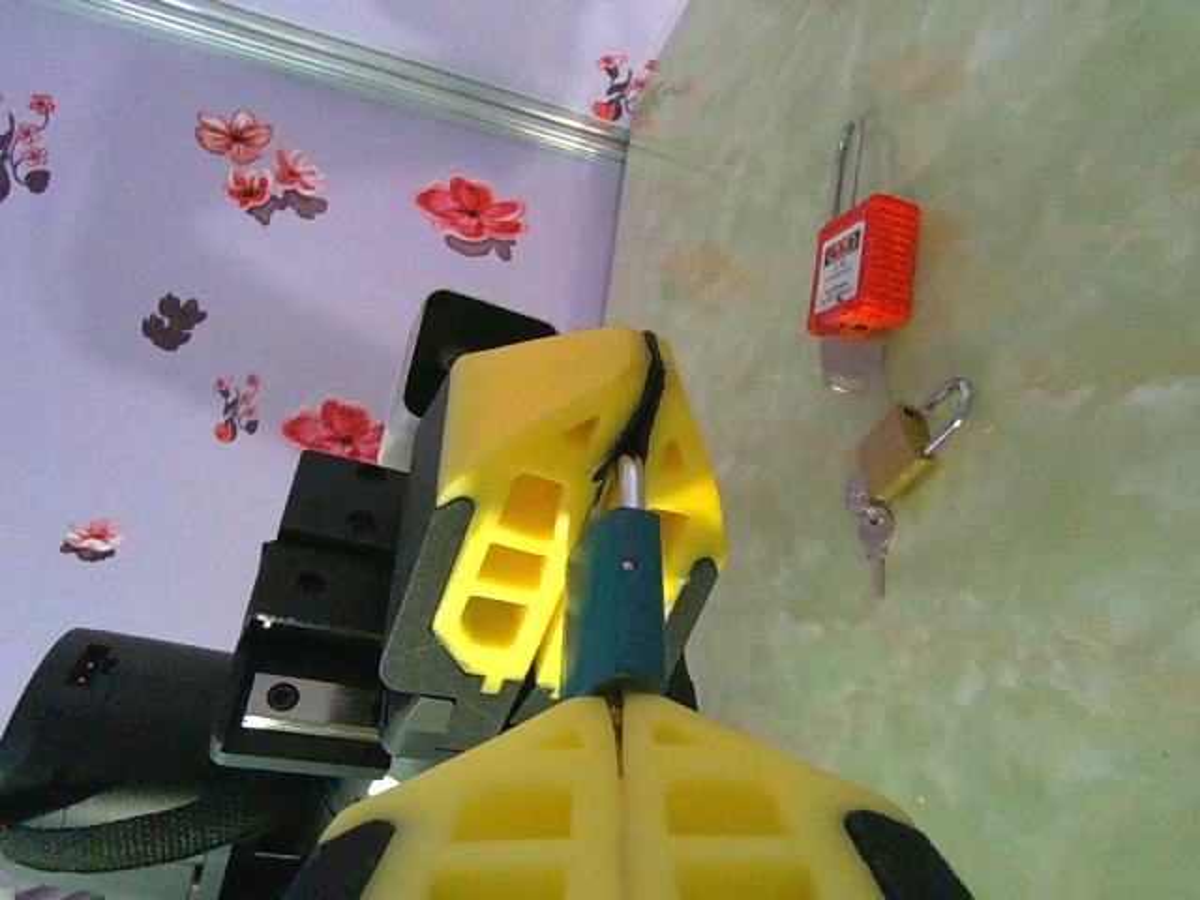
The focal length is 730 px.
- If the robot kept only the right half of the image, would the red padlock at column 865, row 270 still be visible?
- yes
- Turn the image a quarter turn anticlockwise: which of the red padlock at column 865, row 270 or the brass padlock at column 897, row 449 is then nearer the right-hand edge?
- the brass padlock
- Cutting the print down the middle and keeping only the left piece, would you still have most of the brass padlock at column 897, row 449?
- no
